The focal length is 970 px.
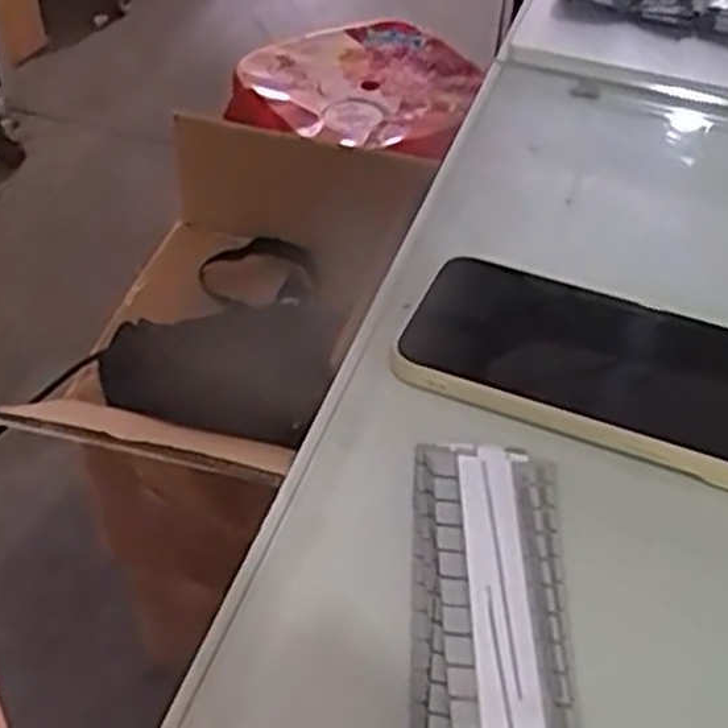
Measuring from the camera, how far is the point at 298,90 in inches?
45.97

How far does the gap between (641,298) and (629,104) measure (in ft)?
0.58

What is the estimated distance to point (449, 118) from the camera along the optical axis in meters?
1.14

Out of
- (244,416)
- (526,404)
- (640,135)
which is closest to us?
(526,404)

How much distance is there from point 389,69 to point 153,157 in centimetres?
95.5

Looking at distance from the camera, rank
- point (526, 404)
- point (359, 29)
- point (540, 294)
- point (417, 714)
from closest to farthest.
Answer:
point (417, 714), point (526, 404), point (540, 294), point (359, 29)

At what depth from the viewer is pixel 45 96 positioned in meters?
2.07

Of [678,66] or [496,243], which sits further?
[678,66]

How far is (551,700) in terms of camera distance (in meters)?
0.30

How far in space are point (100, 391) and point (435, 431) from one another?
49.9cm

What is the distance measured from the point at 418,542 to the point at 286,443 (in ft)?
1.47

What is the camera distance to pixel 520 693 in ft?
0.97

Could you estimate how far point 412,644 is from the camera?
12.47 inches

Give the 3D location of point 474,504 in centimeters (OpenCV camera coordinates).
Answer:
(3.9, 5.0, 34.4)

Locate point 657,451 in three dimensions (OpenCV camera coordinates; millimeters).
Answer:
(111, 33, 365)

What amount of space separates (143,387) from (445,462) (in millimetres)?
495

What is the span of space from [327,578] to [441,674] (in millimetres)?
57

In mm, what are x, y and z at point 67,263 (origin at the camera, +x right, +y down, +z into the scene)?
(-575, -196, 1887)

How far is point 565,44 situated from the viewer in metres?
0.59

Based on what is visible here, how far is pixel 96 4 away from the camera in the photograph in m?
2.26

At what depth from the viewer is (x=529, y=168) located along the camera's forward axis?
0.52 metres

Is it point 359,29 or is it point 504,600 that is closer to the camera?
point 504,600

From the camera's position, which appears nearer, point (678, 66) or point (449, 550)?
point (449, 550)
